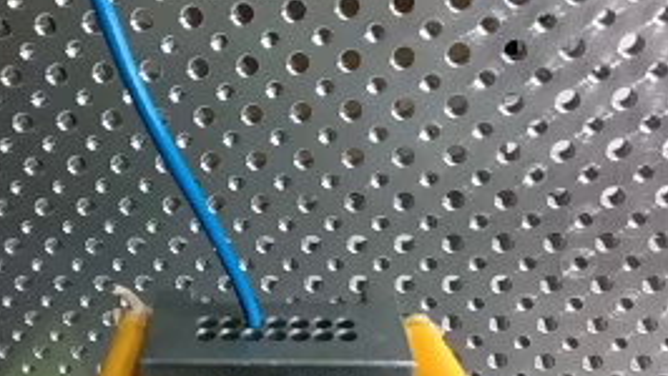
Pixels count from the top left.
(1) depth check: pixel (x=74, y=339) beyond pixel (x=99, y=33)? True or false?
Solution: True
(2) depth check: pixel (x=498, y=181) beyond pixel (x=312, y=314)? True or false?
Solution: True
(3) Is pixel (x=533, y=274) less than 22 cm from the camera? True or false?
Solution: False
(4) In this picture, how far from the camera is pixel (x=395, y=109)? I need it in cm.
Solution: 30
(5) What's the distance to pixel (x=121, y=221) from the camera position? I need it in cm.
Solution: 33
